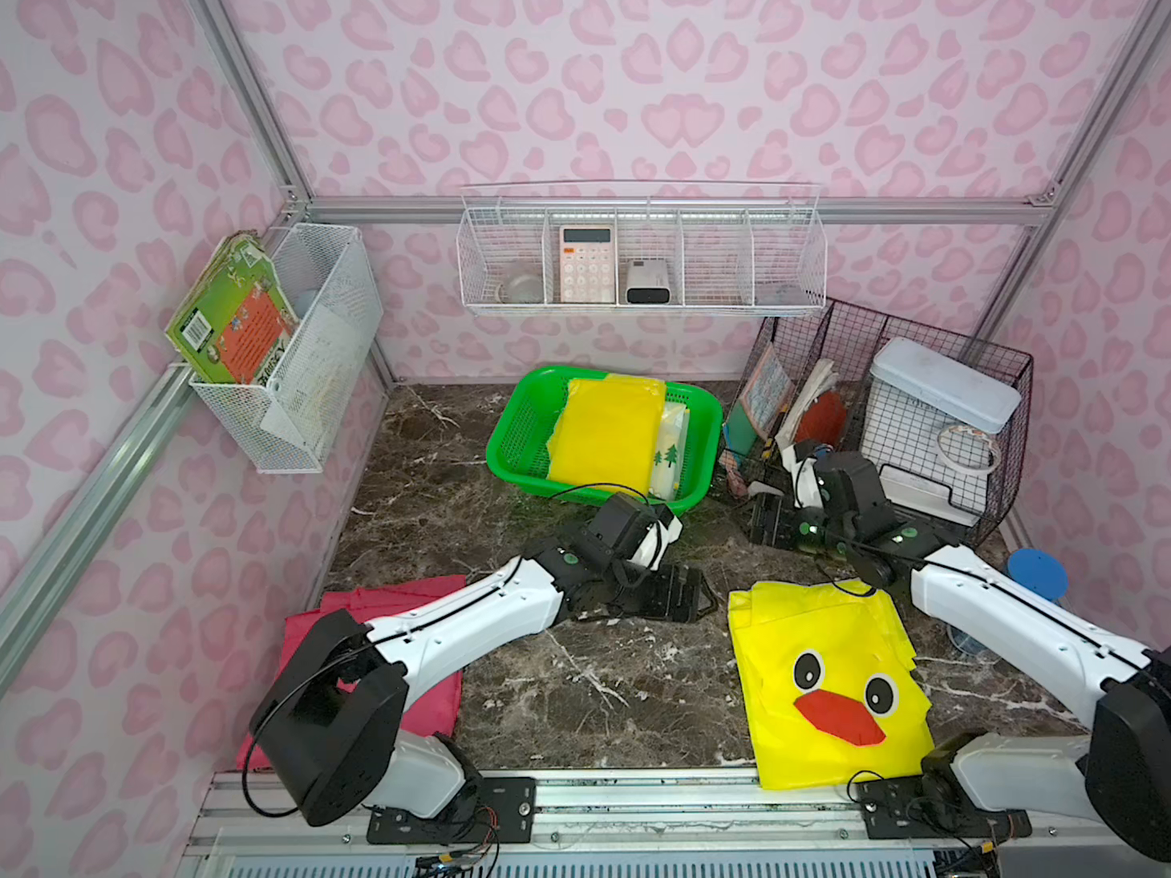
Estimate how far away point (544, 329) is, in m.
1.19
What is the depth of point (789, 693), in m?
0.83
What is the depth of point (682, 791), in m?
0.77
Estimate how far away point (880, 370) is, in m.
0.93
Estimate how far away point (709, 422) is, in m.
1.05
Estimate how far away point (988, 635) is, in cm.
52.5
